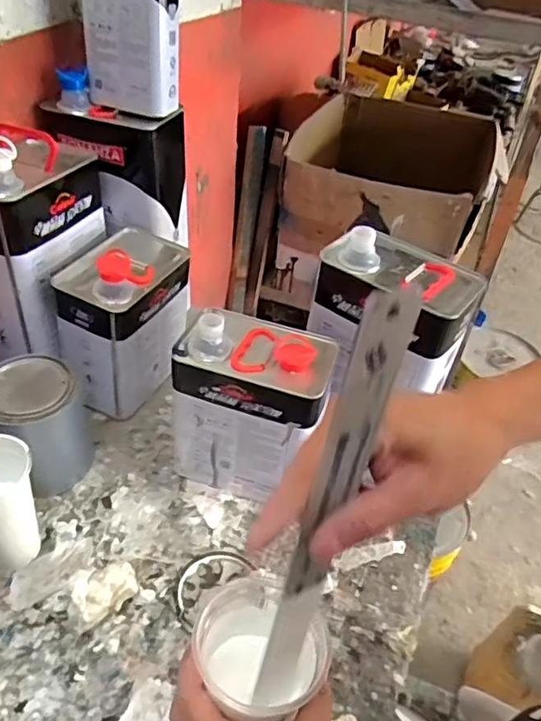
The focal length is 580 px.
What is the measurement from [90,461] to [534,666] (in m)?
0.918

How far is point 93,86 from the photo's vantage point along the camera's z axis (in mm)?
742

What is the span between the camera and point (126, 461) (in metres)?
0.733

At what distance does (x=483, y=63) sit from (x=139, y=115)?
219.1cm

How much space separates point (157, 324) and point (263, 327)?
6.16 inches

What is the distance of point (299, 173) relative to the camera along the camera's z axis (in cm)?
105.4

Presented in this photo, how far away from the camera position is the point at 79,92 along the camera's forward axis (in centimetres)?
74.1

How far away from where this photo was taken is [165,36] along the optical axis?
0.687 meters

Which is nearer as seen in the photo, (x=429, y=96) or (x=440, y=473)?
(x=440, y=473)

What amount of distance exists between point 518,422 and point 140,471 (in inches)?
20.14

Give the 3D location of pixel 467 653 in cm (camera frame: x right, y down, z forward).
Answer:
(47.8, 71.1, 141.6)

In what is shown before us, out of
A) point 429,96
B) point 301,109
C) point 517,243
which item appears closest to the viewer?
point 301,109

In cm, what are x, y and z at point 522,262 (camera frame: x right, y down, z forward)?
(112.0, -43.6, 262.1)

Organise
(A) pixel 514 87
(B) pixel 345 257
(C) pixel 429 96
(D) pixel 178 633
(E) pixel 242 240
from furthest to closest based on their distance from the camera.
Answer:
(A) pixel 514 87 → (C) pixel 429 96 → (E) pixel 242 240 → (B) pixel 345 257 → (D) pixel 178 633

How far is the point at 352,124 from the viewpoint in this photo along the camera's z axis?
1454mm

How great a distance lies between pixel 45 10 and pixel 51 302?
1.159ft

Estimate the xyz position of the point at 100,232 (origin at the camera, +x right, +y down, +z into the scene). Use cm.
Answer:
(-22.5, -16.9, 77.1)

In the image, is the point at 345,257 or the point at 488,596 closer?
the point at 345,257

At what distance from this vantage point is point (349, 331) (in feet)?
2.199

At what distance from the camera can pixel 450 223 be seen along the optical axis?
1035mm

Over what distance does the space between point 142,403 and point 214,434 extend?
0.208 metres

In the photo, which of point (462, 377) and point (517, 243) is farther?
point (517, 243)

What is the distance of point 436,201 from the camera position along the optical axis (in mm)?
1013
